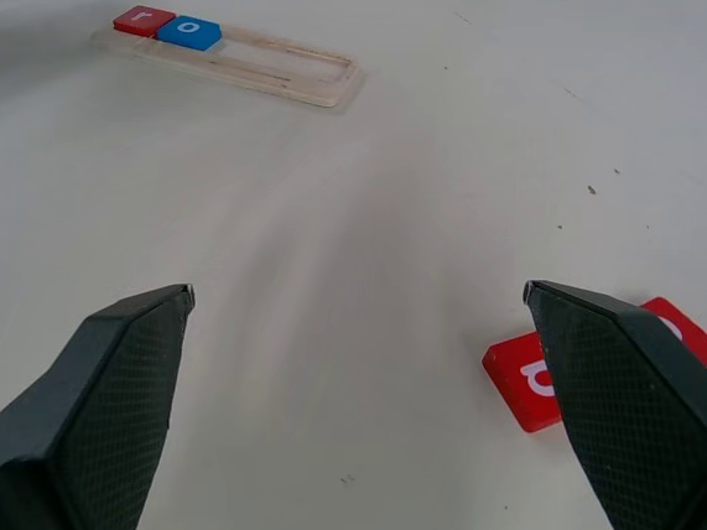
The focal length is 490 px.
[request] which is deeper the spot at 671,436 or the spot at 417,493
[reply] The spot at 417,493
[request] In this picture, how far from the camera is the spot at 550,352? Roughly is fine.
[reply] 10 cm
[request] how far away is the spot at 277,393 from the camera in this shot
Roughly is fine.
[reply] 16 cm
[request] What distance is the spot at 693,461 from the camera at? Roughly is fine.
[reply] 6 cm
